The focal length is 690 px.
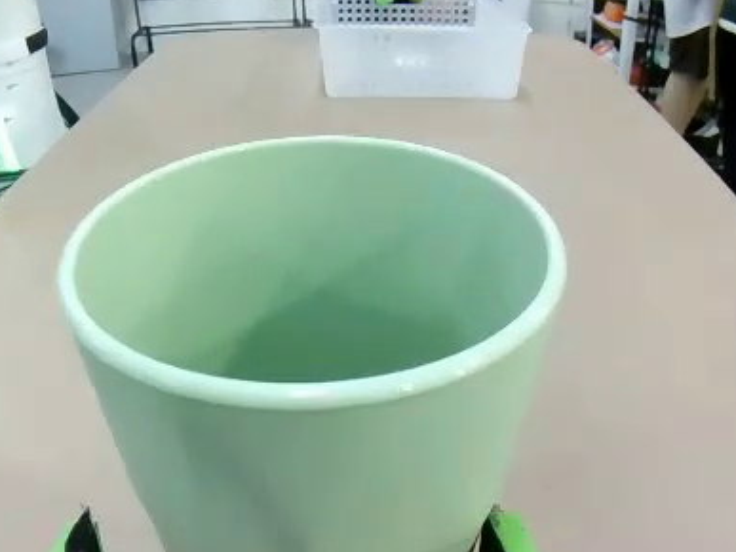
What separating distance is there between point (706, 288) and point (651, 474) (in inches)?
6.72

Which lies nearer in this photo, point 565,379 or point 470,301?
point 470,301

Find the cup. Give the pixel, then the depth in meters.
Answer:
(316, 408), 0.080 meters

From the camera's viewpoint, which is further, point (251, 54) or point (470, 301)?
point (251, 54)

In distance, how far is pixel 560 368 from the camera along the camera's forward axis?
13.16 inches

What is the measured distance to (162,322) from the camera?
13.3 cm

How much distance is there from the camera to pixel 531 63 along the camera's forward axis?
81.0 centimetres

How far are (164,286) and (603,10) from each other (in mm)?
3327

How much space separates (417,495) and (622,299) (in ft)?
1.06

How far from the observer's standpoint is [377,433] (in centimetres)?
8.4

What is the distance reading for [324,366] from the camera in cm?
16.0

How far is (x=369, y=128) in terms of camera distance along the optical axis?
0.60 metres

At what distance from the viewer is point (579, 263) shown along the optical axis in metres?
0.42

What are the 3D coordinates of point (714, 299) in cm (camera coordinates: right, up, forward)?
(21.4, -1.2, 38.8)

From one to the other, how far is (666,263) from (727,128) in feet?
5.21

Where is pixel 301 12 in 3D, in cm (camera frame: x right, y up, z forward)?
(-35.7, 152.9, 378.4)

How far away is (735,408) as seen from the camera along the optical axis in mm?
308

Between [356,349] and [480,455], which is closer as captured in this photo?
[480,455]
